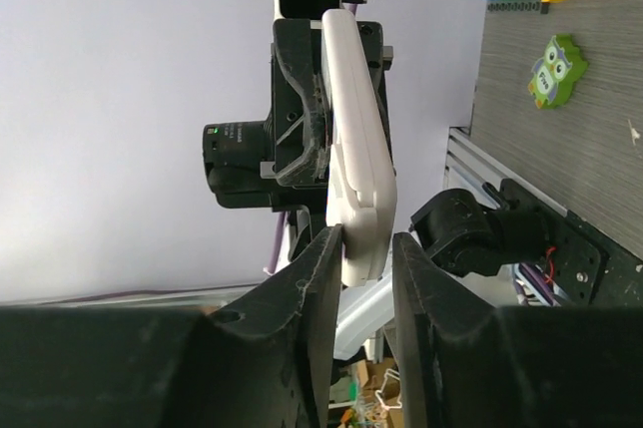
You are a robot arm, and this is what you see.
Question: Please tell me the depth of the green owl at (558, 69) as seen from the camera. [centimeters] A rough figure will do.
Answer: 44cm

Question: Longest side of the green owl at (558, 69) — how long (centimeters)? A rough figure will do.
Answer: 7cm

